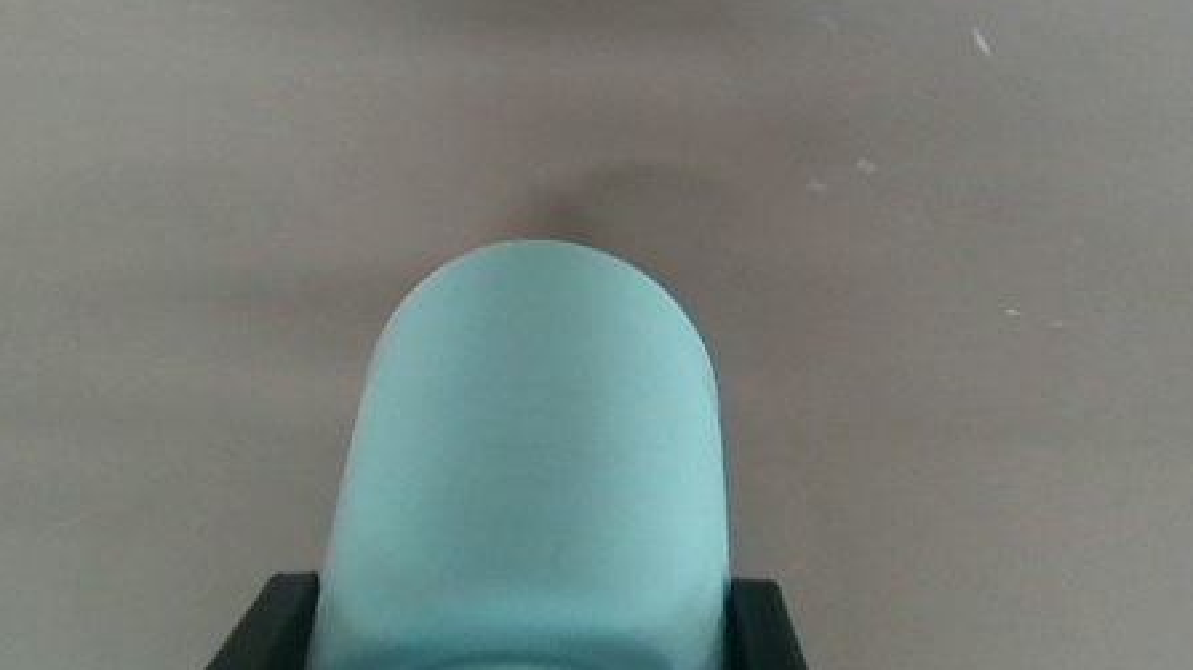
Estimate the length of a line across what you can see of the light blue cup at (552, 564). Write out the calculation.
Real span: about 5.4 cm
Opposite edges: (324, 564), (727, 564)
Apparent span = 727 - 324 = 403 px
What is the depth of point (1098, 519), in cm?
32.0
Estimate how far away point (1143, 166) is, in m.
0.274
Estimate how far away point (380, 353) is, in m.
0.189
